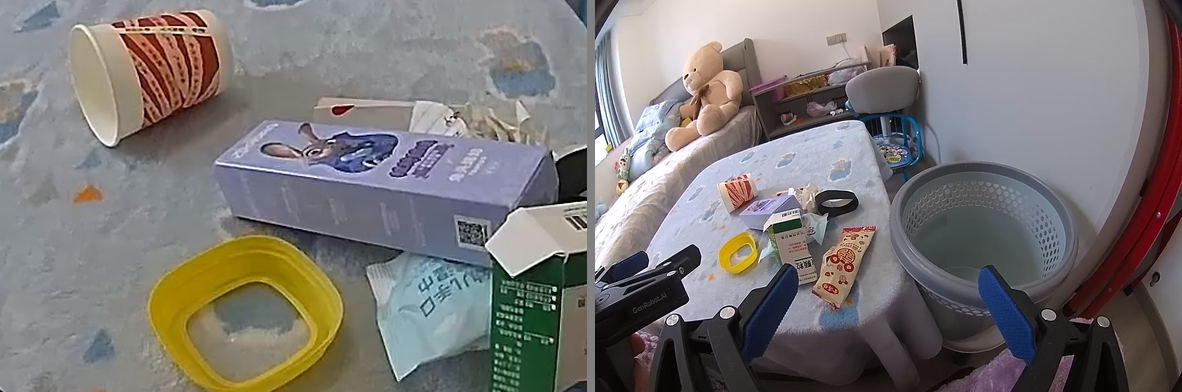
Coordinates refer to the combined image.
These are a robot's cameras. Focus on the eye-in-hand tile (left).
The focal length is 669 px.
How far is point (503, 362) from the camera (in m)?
0.223
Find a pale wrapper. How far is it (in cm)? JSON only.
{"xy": [427, 311], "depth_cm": 25.1}
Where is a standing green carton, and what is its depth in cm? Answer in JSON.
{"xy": [552, 328], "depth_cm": 20.5}
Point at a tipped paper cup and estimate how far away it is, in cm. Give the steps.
Pixel: (153, 73)
Edges: (143, 16), (159, 123)
Size in pixels = √((159 - 143)² + (123 - 16)²) = 108 px
True size ≈ 6.1 cm
Depth = focal length · true size / size in pixels = 669 · 6.1 / 108 = 37.8 cm
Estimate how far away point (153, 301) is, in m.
0.272
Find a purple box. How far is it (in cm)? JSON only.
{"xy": [384, 189], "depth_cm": 25.7}
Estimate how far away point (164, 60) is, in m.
0.352
